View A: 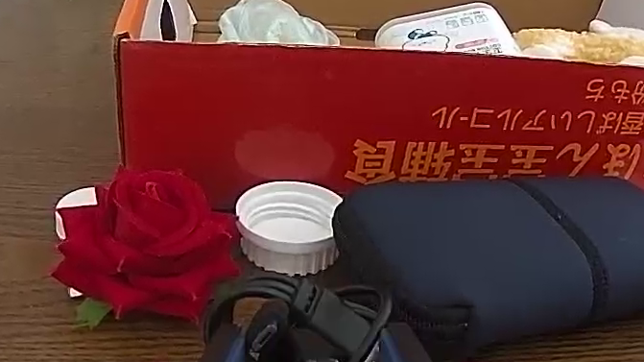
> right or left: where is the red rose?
left
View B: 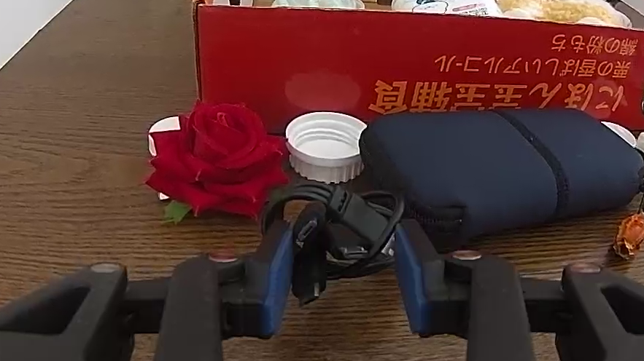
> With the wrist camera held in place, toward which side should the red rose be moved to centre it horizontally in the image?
right
